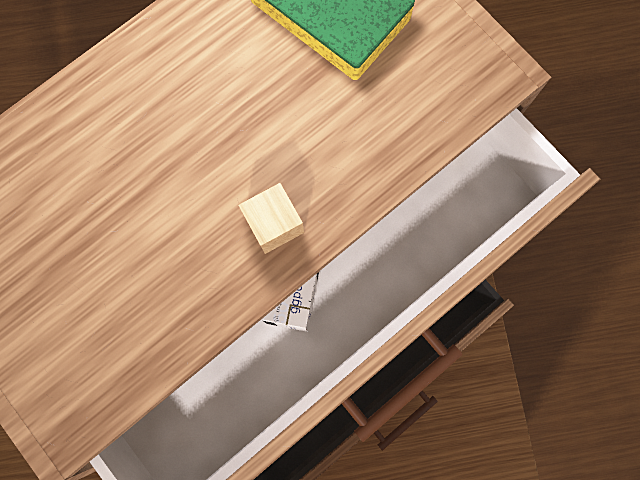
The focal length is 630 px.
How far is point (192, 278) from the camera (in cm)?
45.6
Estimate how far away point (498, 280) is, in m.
1.691
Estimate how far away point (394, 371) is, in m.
0.939
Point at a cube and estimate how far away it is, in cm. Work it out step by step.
Position in the image: (272, 218)
Endpoints: (259, 194), (285, 241)
Size in pixels = √((285 − 259)² + (241 − 194)²) = 54 px
True size ≈ 3.8 cm
Distance = focal length × true size / size in pixels = 630 × 3.8 / 54 = 44.3 cm
